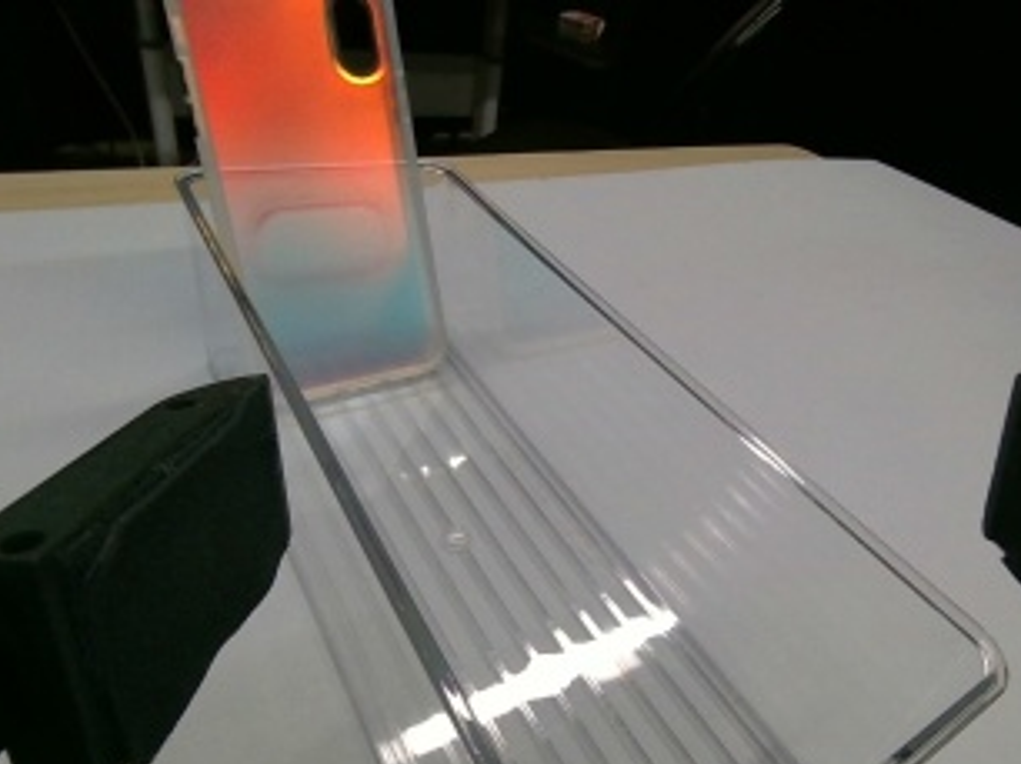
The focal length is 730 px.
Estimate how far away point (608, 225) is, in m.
0.458
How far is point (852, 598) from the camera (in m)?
0.171
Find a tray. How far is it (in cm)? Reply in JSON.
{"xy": [628, 625], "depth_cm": 21.8}
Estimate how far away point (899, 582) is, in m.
0.154
